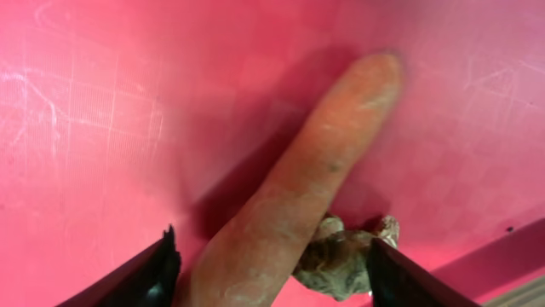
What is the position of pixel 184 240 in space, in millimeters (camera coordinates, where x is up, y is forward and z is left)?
(-35, 112, 36)

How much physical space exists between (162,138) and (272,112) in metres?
0.039

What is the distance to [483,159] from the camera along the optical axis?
117 mm

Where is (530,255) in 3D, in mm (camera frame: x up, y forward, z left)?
(-48, 130, -122)

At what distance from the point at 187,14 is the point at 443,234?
142 mm

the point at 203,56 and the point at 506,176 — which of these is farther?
the point at 506,176

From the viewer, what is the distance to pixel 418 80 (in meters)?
0.100

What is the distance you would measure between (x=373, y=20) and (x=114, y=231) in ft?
0.397

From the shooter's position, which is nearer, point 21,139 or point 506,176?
point 21,139

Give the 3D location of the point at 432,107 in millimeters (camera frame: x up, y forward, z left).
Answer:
(18, 104, -61)

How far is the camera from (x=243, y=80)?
0.092 metres

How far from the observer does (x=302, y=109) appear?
9.8 cm

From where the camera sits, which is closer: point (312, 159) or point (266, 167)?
point (312, 159)

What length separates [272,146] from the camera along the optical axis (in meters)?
0.102

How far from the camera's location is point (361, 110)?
78 mm

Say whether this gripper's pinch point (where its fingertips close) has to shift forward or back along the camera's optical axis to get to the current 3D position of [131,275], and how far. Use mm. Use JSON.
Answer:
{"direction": "back", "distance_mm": 28}

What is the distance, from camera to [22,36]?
0.079 meters

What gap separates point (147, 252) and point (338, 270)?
0.063 metres

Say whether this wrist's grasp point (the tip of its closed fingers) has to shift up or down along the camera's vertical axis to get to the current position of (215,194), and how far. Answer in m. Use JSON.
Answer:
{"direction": "up", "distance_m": 0.018}

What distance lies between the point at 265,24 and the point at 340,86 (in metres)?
0.030

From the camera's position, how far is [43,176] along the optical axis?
95 millimetres

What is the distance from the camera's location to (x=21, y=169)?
0.305 feet

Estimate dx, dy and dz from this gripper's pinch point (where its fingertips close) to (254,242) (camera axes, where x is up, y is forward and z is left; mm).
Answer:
(7, -12, 5)

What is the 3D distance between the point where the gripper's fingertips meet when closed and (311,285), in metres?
0.023

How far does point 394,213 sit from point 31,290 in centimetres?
15.6
